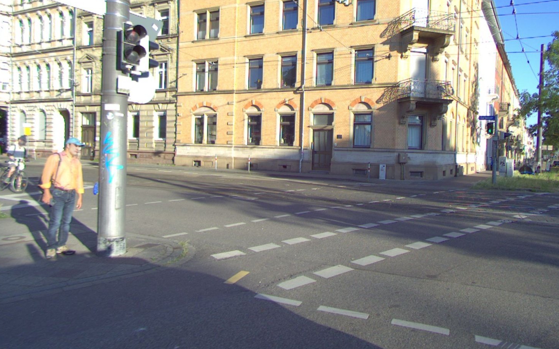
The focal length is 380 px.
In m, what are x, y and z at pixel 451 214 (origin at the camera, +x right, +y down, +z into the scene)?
(4.36, 0.96, 9.75)

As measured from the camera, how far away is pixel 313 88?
22.4m

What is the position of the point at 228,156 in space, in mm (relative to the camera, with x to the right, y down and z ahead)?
(-3389, -1186, 25159)

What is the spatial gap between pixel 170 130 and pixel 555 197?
22.6 m

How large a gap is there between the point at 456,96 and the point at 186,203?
20521 mm

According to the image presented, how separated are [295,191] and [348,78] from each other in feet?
33.1

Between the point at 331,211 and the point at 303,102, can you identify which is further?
the point at 303,102

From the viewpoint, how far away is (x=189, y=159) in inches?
1038

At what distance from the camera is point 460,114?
2663 cm

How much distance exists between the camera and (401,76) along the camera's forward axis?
67.2 feet

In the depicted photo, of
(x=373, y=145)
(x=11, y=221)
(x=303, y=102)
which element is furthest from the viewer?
(x=303, y=102)

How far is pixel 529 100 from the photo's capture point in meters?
28.6

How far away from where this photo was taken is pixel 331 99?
2208 centimetres

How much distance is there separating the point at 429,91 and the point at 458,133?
20.9ft

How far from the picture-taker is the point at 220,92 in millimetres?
25059

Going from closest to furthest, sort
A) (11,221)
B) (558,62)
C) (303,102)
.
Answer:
1. (11,221)
2. (303,102)
3. (558,62)

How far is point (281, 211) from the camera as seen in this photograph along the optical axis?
9590 mm

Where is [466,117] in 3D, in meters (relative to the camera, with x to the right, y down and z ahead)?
(14.06, -4.18, 28.65)

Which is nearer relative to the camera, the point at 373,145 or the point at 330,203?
the point at 330,203

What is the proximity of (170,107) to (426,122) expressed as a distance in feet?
56.5

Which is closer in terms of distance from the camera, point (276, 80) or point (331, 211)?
point (331, 211)

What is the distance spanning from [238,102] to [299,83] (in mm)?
4391

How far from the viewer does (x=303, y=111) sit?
22.8 meters
